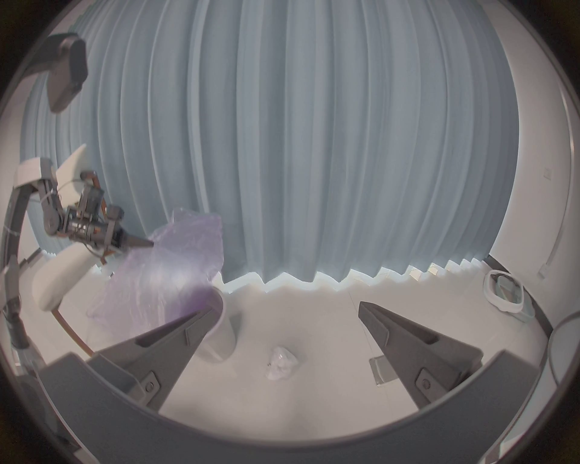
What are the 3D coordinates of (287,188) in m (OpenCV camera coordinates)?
(-0.003, -0.179, 0.617)

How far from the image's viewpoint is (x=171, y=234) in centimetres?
30.7

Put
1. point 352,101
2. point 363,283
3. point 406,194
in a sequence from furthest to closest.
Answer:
1. point 363,283
2. point 406,194
3. point 352,101

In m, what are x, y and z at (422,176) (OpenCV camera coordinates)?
(0.578, -0.246, 0.518)

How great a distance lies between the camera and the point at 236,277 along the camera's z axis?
0.781m

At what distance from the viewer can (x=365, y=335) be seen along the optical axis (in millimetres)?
528

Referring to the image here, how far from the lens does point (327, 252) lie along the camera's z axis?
28.44 inches

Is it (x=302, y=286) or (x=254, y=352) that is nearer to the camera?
(x=254, y=352)

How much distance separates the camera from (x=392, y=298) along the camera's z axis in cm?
67.0

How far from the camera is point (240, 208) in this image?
666mm

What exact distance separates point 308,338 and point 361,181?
2.088 feet

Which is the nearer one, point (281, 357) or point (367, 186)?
point (281, 357)

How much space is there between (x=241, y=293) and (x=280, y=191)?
53.1cm

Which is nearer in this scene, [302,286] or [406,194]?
[406,194]

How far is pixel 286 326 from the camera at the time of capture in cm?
59.4

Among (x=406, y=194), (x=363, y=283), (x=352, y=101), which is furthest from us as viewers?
(x=363, y=283)

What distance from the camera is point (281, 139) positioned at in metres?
0.519

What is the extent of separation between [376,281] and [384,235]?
11.41 inches

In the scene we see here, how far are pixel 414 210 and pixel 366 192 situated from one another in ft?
0.943

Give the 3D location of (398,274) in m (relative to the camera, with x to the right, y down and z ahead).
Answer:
(0.668, 0.245, 0.803)

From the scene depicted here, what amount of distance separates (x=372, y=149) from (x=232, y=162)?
53.2 cm

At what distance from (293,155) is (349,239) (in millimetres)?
412

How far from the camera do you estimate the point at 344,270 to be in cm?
73.6
